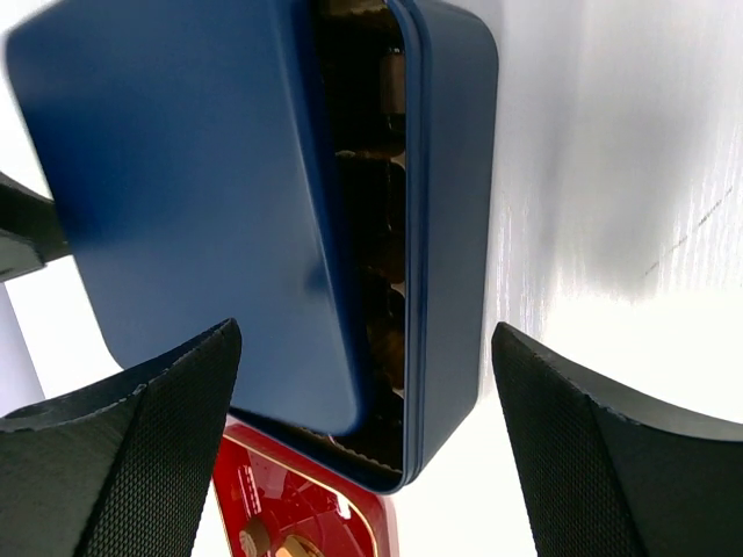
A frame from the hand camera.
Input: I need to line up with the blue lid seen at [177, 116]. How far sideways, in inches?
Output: left by 2.7 inches
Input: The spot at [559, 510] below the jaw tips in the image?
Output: yes
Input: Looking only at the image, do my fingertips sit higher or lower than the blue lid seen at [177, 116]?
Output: lower
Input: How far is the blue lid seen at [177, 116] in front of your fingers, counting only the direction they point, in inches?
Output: 2.6 inches
